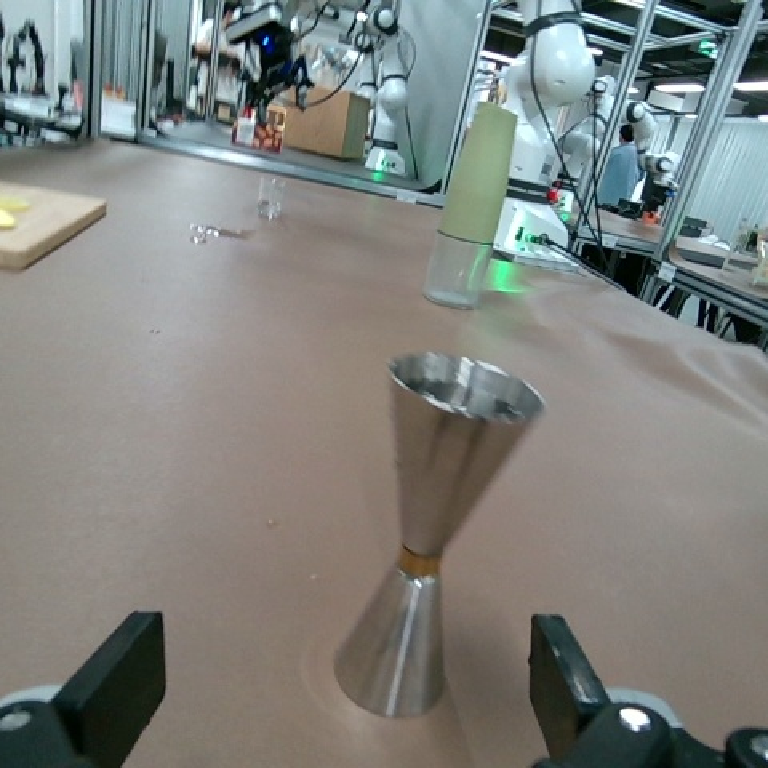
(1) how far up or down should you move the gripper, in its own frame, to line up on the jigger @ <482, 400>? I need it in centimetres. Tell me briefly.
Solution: Move the gripper 5.6 cm up.
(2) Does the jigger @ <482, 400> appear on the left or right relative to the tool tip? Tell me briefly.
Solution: The jigger @ <482, 400> is positioned to the gripper's right.
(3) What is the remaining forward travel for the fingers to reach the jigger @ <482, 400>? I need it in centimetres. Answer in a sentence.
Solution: The remaining forward travel before the fingers are even with the jigger @ <482, 400> is 4.0 cm.
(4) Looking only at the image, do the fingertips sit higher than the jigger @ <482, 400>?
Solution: No.
